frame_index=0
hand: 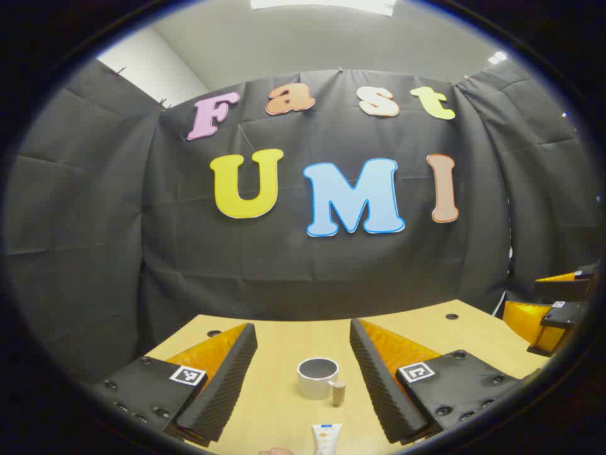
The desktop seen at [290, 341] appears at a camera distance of 358 mm.
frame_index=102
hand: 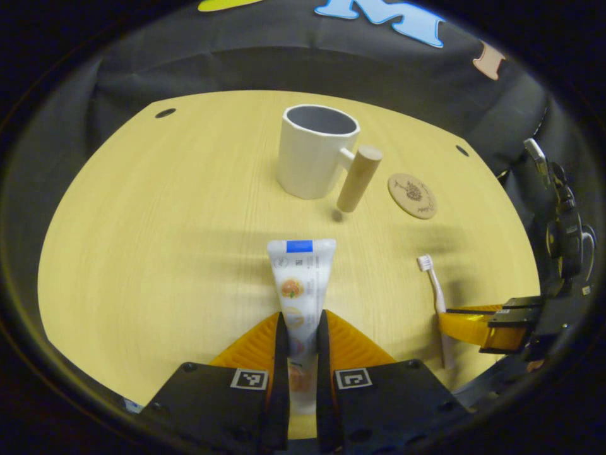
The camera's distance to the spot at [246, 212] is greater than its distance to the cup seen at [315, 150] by 41 mm.
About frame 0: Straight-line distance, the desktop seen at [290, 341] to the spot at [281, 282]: 189 mm.
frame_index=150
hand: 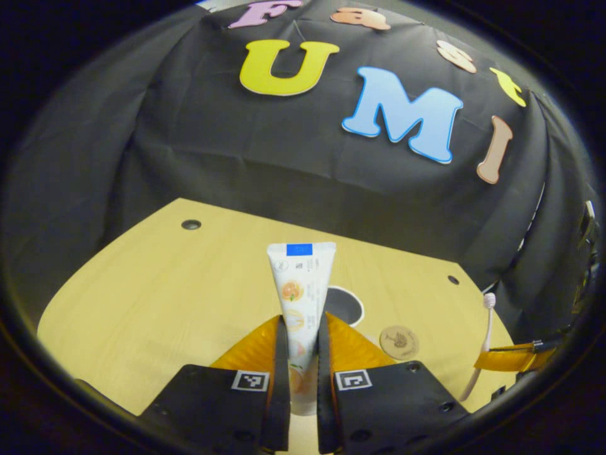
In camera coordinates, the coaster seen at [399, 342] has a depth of 307 mm.
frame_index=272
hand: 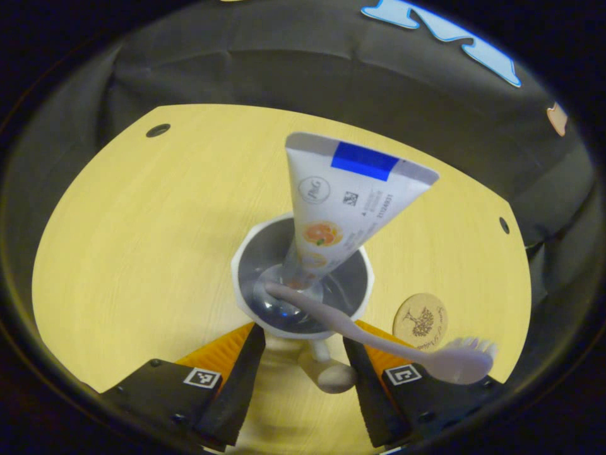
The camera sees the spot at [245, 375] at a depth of 73 mm.
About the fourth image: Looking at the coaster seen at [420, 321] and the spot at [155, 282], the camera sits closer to the spot at [155, 282].
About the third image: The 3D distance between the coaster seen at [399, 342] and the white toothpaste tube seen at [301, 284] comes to 361 mm.
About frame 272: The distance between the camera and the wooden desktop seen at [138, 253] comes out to 181 mm.
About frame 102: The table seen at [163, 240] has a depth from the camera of 183 mm.
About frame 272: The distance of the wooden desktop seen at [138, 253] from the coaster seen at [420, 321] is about 362 mm.
